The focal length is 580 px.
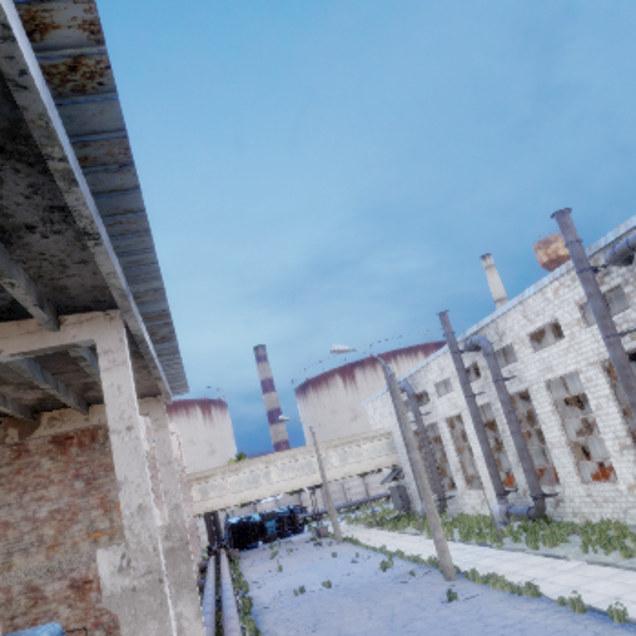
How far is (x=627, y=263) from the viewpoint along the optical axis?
74.7 feet

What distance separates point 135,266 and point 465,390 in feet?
102

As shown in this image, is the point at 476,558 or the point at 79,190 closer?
the point at 79,190

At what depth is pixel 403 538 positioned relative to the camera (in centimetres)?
3859

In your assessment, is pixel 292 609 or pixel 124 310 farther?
pixel 292 609

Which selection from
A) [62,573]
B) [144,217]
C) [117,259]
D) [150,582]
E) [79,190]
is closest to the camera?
[79,190]

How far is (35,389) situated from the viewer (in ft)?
39.5

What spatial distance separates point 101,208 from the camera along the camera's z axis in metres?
5.57

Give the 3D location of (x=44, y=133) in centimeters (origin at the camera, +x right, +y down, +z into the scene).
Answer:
(-188, -126, 394)

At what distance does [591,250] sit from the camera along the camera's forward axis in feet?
79.9

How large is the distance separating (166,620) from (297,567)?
32.4 metres

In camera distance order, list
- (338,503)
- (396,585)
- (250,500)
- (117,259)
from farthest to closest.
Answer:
1. (338,503)
2. (250,500)
3. (396,585)
4. (117,259)

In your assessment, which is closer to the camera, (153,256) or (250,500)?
(153,256)

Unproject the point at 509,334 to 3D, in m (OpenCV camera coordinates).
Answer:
(10.31, 0.89, 32.05)

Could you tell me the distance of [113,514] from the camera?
14378 mm

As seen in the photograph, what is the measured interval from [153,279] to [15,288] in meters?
1.74

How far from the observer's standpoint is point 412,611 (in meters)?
20.2

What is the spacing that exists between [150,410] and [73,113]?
11278mm

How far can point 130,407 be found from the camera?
776cm

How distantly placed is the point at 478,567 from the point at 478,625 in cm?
800

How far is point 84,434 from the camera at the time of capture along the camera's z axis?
14824 mm

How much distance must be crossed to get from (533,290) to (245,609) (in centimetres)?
2005

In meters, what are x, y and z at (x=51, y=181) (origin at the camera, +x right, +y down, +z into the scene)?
(-2.32, -1.19, 4.98)
